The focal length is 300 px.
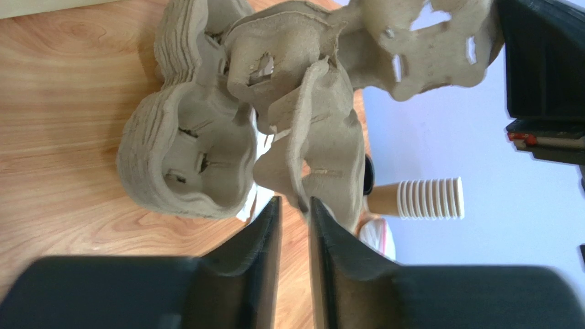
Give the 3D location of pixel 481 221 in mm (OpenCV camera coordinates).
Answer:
(470, 138, 747)

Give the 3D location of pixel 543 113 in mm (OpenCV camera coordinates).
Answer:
(161, -36, 192)

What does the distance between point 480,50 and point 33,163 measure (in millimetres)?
328

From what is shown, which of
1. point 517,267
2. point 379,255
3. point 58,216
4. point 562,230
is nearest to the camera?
point 517,267

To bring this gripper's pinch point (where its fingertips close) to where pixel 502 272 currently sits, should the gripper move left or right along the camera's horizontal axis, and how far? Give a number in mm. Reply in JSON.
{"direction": "right", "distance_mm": 23}

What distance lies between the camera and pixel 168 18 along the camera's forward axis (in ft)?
0.816

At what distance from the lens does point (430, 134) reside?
0.771 metres

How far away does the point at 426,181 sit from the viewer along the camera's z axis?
662 mm

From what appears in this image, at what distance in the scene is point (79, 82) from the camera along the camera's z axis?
0.794ft

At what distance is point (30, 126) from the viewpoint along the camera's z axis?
0.702ft

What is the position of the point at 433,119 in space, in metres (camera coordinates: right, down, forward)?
(0.352, -0.123, 0.760)

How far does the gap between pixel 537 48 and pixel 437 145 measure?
0.621 meters

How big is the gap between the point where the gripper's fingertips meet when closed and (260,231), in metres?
0.054

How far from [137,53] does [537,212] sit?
84.3cm

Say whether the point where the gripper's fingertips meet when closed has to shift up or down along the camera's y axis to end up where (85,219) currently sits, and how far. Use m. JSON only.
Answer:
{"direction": "down", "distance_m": 0.023}

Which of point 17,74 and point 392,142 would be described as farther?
point 392,142

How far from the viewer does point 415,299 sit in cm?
3.0

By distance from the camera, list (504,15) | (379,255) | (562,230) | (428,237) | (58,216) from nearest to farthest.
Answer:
(379,255)
(504,15)
(58,216)
(562,230)
(428,237)

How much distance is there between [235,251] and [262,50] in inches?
6.62

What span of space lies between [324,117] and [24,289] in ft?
0.528

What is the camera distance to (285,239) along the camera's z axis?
1.498 ft

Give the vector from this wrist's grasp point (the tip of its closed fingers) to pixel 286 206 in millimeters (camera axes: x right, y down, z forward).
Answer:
(-15, 43, 316)

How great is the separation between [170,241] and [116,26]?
210 mm

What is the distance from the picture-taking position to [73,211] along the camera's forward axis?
0.232m

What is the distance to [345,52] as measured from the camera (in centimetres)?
22.5

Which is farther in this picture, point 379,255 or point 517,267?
point 379,255

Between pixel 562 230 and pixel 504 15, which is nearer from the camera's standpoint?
pixel 504 15
